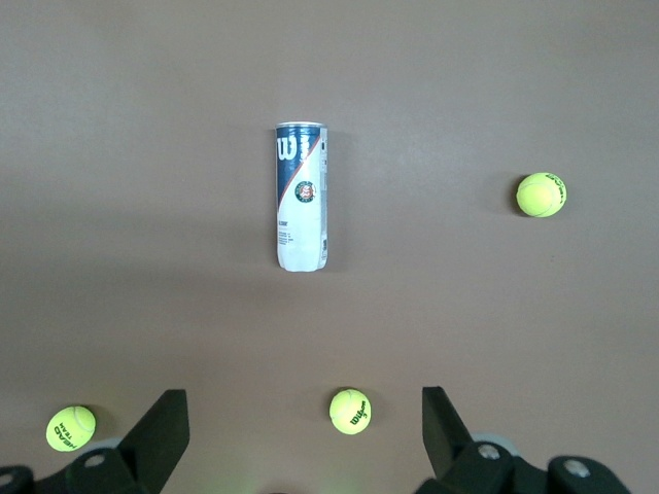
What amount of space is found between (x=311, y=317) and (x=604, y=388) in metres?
0.53

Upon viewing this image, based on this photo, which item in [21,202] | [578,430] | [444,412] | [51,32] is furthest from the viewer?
[578,430]

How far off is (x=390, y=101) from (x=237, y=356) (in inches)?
18.92

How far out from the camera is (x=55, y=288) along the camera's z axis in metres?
0.65

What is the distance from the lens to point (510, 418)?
69.6cm

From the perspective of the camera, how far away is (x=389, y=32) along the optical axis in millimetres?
586

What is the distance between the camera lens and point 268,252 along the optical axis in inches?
25.26

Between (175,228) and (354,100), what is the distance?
1.130 ft

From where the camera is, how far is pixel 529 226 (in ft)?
2.09

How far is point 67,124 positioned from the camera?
1.976 ft

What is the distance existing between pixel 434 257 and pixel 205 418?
0.48 m

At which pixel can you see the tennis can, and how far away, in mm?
(302, 197), 556 mm

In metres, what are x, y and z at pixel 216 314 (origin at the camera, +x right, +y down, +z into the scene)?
(-0.190, 0.109, 0.658)

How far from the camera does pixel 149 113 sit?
60.2cm

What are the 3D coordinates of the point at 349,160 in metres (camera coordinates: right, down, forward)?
(0.027, -0.137, 0.618)

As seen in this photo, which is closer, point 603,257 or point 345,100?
point 345,100

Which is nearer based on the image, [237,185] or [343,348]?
[237,185]

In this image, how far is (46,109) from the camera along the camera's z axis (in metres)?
0.60
